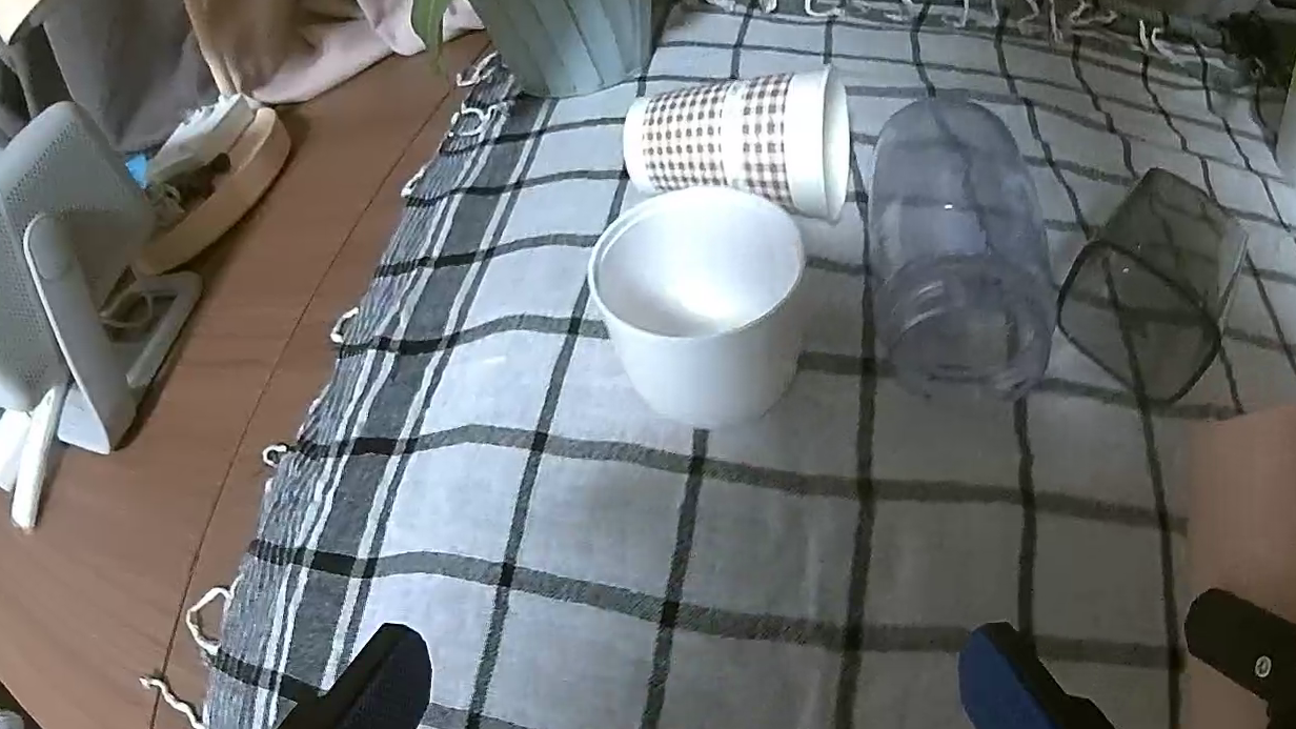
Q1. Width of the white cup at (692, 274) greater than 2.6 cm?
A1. yes

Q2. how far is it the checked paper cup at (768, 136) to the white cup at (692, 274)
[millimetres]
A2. Close to 75 mm.

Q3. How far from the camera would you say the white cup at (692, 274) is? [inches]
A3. I'd say 8.4 in.

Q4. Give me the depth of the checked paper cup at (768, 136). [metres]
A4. About 0.236 m from the camera.

